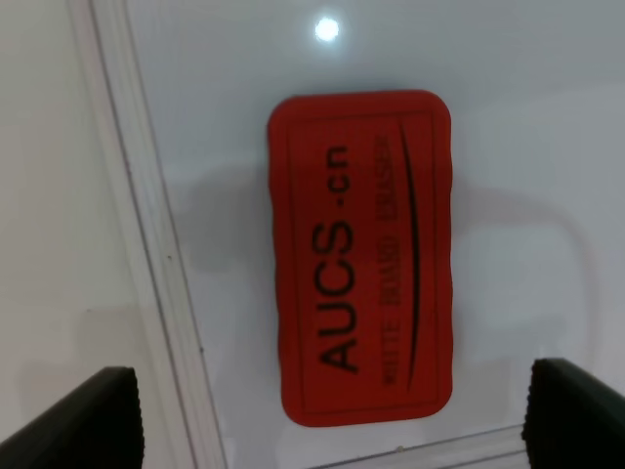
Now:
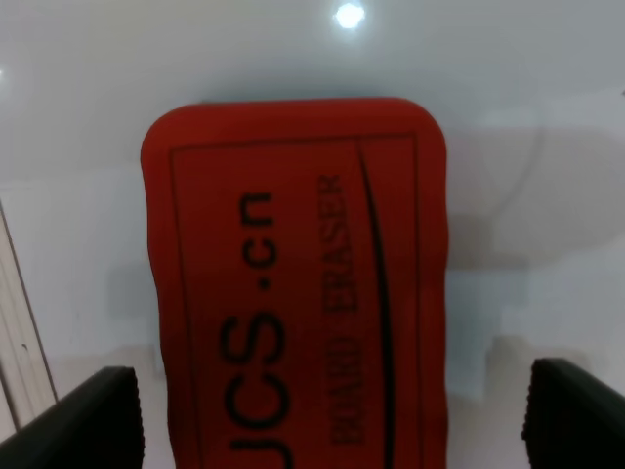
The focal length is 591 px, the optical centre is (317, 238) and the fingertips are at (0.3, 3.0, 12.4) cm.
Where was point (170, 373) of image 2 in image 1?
[279, 261]
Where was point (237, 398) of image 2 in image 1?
[322, 276]
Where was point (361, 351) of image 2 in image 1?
[399, 244]
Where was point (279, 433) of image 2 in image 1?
[348, 298]
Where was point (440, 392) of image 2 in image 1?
[448, 269]
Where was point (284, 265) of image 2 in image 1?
[353, 190]
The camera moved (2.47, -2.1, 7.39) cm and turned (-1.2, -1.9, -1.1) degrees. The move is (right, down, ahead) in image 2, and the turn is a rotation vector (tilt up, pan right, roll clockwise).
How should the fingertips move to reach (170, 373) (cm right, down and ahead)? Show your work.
In image 1: (279, 261)
Lens distortion: small
With the camera's turn undone = (279, 261) rotated by (1.2, 1.9, 1.1) degrees = (298, 248)
Shift in x = 298 − 170 = 128 px
Pixels from centre = 298 − 317 = -19 px
Depth = (focal length × move right − pixels from centre × move ahead) ÷ shift = (591 × 2.47 − (-19) × 7.39) ÷ 128 = (1459.77 − (-140.41)) ÷ 128 = 1600.18 ÷ 128 = 12.5 cm
Right of the camera = (x − centre x) × depth ÷ focal length = (170 − 317) × 12.5 ÷ 591 = -3.1 cm
Down from the camera = (y − centre y) × depth ÷ focal length = (373 − 238) × 12.5 ÷ 591 = 2.9 cm
Offset = (right, down, depth) − fingertips = (-3.1, 2.9, 12.5) − (0.3, 3.0, 12.4) = (-3.4, -0.1, 0.1) cm
Between the fingers? maybe
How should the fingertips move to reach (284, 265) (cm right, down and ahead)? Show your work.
In image 1: (353, 190)
Lens distortion: small
With the camera's turn undone = (353, 190) rotated by (1.2, 1.9, 1.1) degrees = (374, 178)
Shift in x = 374 − 284 = 90 px
Pixels from centre = 374 − 317 = 57 px
Depth = (focal length × move right − pixels from centre × move ahead) ÷ shift = (591 × 2.47 − 57 × 7.39) ÷ 90 = (1459.77 − 421.23) ÷ 90 = 1038.54 ÷ 90 = 11.5 cm
Right of the camera = (x − centre x) × depth ÷ focal length = (284 − 317) × 11.5 ÷ 591 = -0.6 cm
Down from the camera = (y − centre y) × depth ÷ focal length = (265 − 238) × 11.5 ÷ 591 = 0.5 cm
Offset = (right, down, depth) − fingertips = (-0.6, 0.5, 11.5) − (0.3, 3.0, 12.4) = (-0.9, -2.5, -0.9) cm
Between the fingers? no
